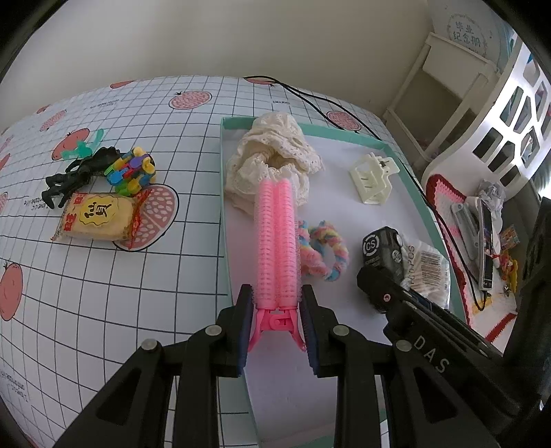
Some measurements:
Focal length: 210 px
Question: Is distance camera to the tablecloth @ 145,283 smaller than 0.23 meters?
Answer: yes

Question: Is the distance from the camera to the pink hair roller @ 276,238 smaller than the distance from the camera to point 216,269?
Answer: yes

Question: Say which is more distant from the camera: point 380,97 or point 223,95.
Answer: point 380,97

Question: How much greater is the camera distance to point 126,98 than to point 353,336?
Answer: roughly 0.161 meters

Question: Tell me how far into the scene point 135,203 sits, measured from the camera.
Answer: roughly 0.134 meters

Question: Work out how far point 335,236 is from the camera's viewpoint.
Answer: roughly 0.148 meters

